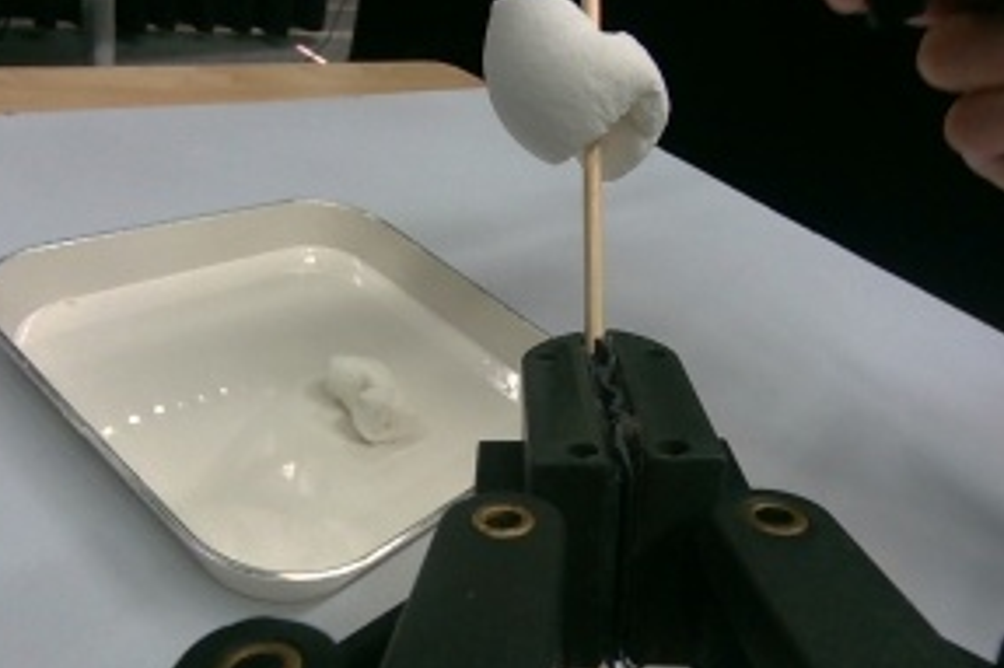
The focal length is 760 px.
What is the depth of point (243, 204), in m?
0.329
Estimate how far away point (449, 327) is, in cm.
29.7
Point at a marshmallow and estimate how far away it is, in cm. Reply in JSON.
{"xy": [358, 382], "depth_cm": 24.8}
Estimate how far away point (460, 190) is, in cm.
40.7
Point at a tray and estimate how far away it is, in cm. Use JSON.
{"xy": [173, 327], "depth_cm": 25.0}
